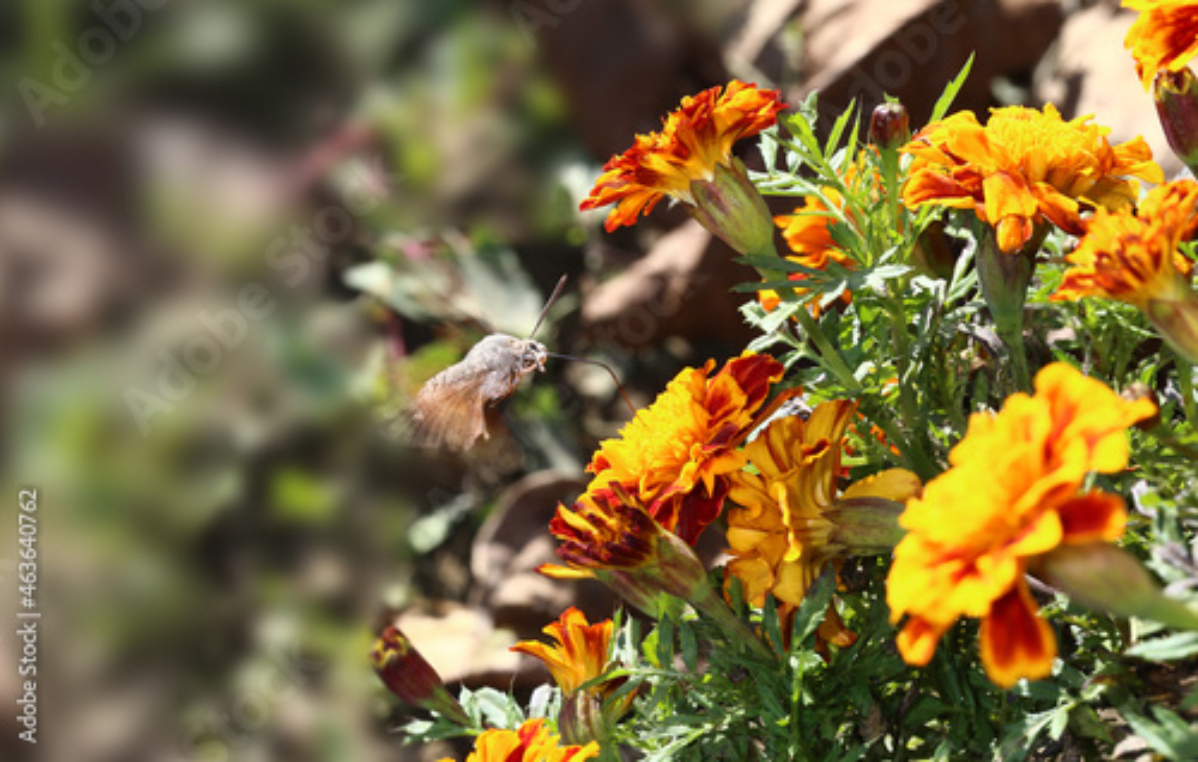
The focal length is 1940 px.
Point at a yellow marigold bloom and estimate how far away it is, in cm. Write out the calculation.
Location: (1009, 518)
Edges: (921, 664), (1093, 382)
Size in the image = sqrt((1093 - 921)^2 + (664 - 382)^2) = 330 px
Physical size ≈ 4.7 cm
Distance = focal length * physical size / size in the image = 1940 * 4.7 / 330 = 27.6 cm
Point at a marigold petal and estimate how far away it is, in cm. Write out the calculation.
Location: (1017, 640)
Edges: (1017, 585), (1017, 681)
Size in the image = 681 - 585 = 96 px
Physical size ≈ 1.3 cm
Distance = focal length * physical size / size in the image = 1940 * 1.3 / 96 = 26.3 cm
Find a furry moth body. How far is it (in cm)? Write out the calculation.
Location: (473, 391)
Edges: (413, 442), (559, 286)
Size in the image = sqrt((559 - 413)^2 + (442 - 286)^2) = 214 px
Physical size ≈ 4.8 cm
Distance = focal length * physical size / size in the image = 1940 * 4.8 / 214 = 43.5 cm
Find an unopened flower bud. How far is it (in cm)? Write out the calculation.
Location: (413, 676)
Edges: (377, 640), (468, 724)
Size in the image = sqrt((468 - 377)^2 + (724 - 640)^2) = 124 px
Physical size ≈ 2.5 cm
Distance = focal length * physical size / size in the image = 1940 * 2.5 / 124 = 39.1 cm
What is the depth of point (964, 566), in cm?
27.5
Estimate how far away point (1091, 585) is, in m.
0.278
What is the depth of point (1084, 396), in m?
0.276
